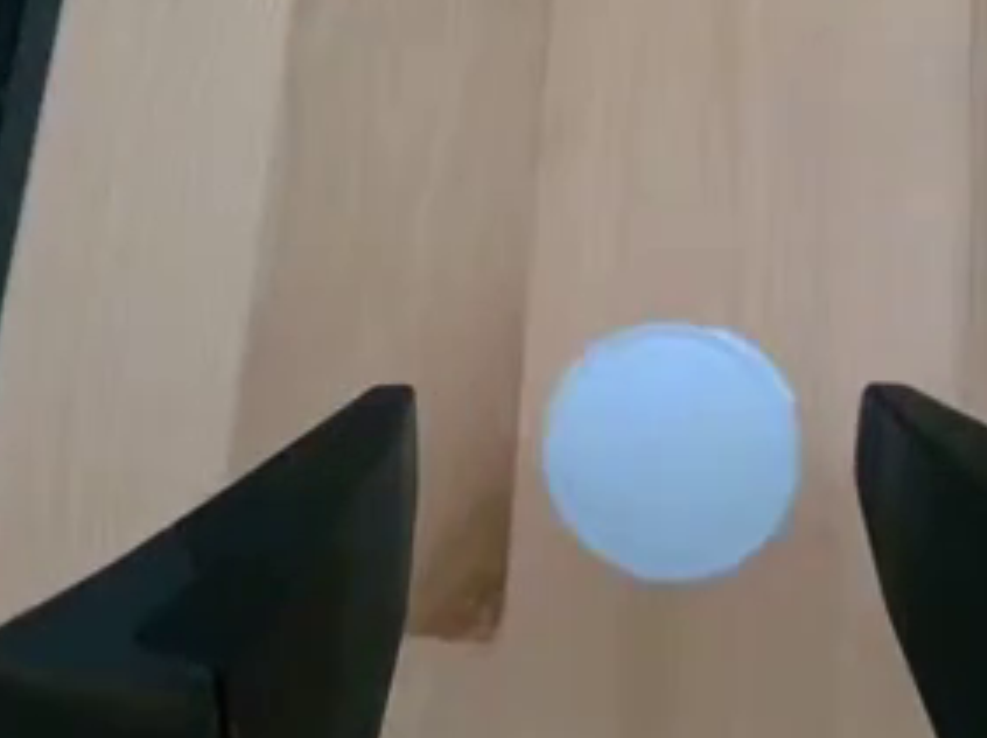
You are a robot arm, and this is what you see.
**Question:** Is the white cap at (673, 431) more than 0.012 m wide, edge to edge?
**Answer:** Yes

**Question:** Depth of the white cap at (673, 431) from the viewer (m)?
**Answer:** 0.116 m

